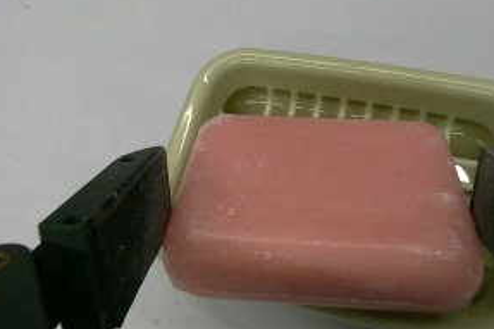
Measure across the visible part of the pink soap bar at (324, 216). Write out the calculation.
Physical size ≈ 4.5 cm
Edges: (321, 304), (329, 120)
Size in the image = √((329 - 321)² + (304 - 120)²) = 184 px
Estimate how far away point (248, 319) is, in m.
0.137
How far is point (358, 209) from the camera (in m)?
0.080
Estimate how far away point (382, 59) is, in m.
0.172
